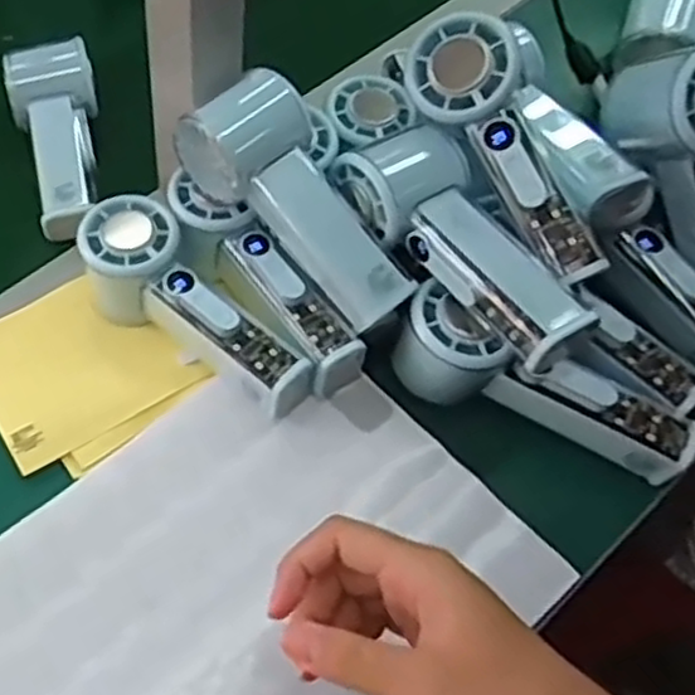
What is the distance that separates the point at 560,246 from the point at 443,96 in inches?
3.87

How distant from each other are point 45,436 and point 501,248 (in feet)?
0.865

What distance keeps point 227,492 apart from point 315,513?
4.8cm

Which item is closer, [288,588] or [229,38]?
[288,588]

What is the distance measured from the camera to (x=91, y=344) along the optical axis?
1.594 feet

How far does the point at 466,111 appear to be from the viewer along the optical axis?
1.509 ft

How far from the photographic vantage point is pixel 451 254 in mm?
456

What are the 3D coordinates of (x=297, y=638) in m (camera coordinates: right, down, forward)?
(-0.022, 0.113, 0.345)

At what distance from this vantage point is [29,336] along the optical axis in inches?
18.79

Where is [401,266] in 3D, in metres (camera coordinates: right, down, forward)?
(0.025, -0.045, 0.474)

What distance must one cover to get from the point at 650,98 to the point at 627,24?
0.184 m

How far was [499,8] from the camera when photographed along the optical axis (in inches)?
24.40

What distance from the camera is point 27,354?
474 millimetres

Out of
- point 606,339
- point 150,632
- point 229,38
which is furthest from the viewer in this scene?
point 606,339

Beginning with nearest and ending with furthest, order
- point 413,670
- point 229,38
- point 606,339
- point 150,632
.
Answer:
point 413,670, point 150,632, point 229,38, point 606,339

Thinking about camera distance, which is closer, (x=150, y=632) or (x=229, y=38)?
(x=150, y=632)

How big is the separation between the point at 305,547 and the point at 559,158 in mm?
245

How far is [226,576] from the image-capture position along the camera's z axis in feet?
1.402

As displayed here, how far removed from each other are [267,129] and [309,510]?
0.670 feet

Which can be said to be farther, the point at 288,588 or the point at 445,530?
the point at 445,530

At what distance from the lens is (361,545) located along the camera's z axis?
0.359 metres

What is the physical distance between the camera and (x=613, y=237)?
53.8cm

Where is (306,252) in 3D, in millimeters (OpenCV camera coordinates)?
(-24, -52, 464)
